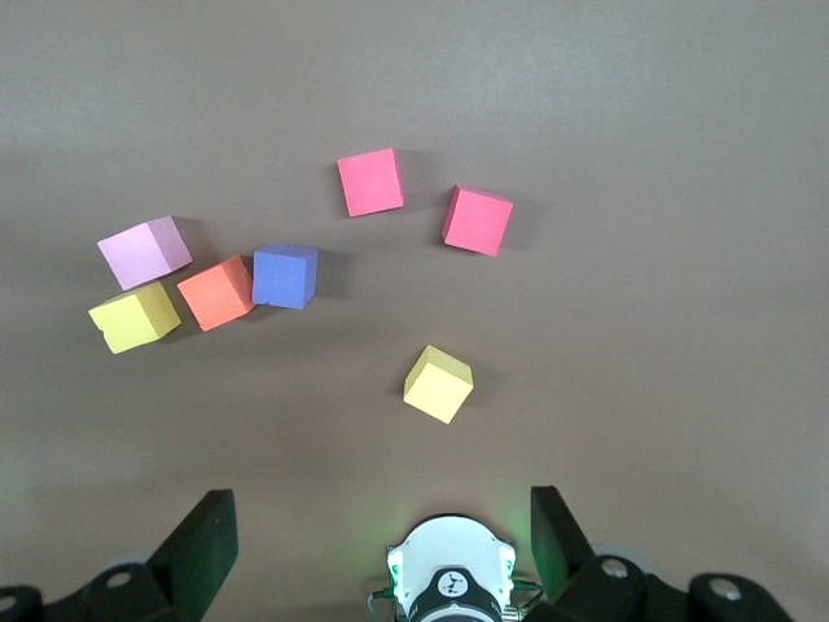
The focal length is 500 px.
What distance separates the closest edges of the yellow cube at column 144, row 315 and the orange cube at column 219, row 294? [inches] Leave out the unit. 1.8
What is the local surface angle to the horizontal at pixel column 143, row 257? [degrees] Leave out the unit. 2
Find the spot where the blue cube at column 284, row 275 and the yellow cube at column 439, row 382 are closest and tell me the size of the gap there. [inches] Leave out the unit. 5.7
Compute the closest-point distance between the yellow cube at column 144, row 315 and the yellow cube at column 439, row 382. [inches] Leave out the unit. 11.3
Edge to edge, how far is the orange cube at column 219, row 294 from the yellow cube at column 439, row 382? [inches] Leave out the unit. 7.8
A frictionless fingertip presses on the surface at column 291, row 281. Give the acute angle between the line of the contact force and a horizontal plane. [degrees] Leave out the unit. 88
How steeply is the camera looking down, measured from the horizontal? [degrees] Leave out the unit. 72
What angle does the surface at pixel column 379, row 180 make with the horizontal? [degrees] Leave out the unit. 3
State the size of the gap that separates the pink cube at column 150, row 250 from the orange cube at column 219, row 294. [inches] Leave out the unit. 0.5
